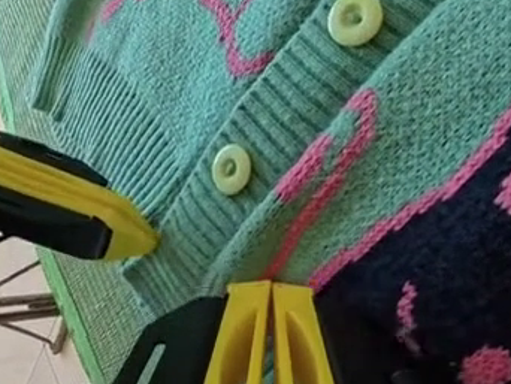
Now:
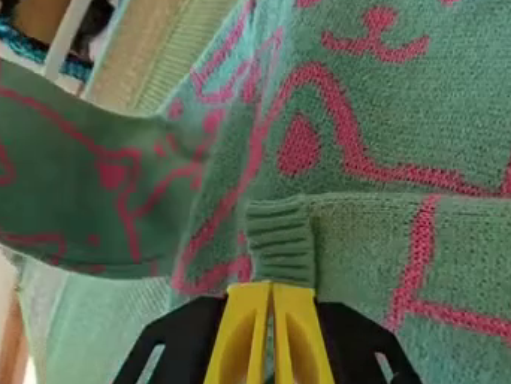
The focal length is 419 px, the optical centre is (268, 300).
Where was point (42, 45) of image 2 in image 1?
out of view
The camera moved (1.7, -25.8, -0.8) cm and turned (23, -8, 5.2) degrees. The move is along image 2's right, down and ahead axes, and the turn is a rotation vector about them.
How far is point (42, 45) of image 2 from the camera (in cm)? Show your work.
Match in image 1: out of view, so can't triangulate
Depth ≈ 155.2 cm
